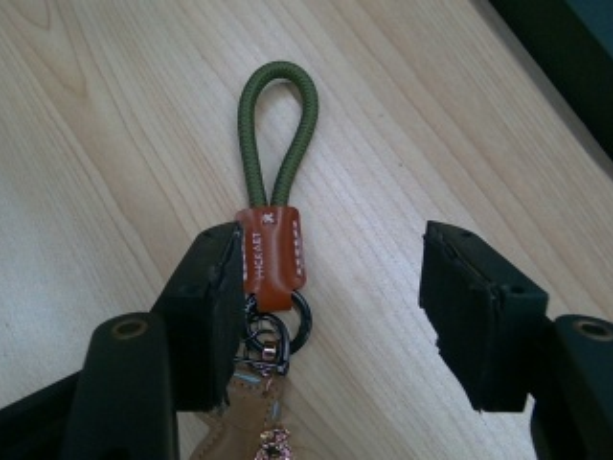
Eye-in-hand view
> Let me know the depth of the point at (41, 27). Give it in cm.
Approximately 18.7 centimetres.
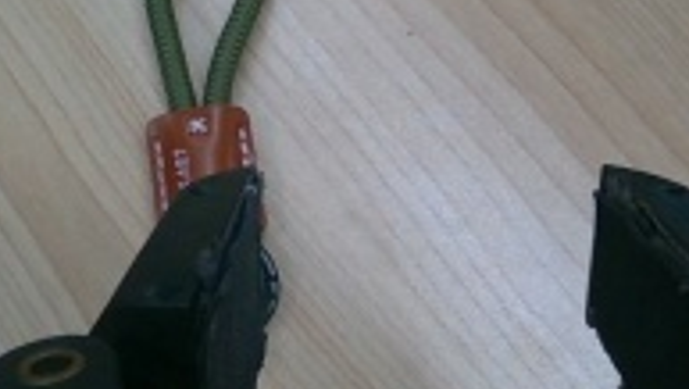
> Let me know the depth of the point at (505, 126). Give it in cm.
Approximately 19.9 centimetres.
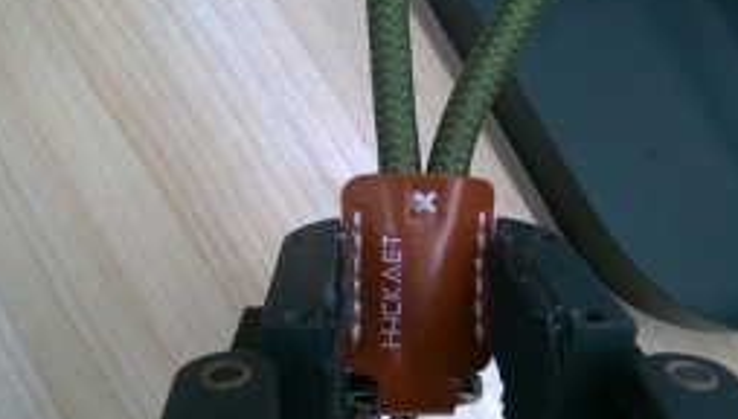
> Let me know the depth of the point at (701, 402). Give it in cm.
Approximately 6.4 centimetres.
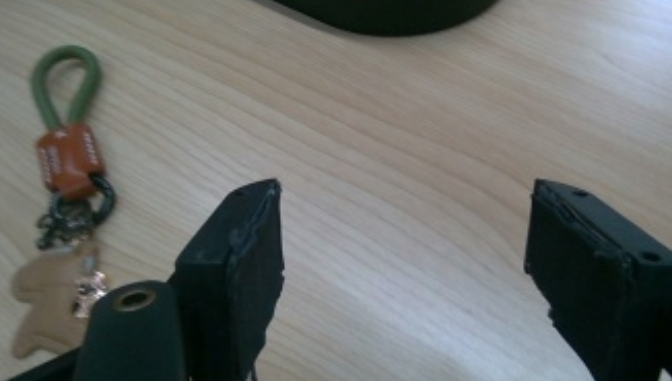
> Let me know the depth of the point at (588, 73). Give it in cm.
Approximately 22.4 centimetres.
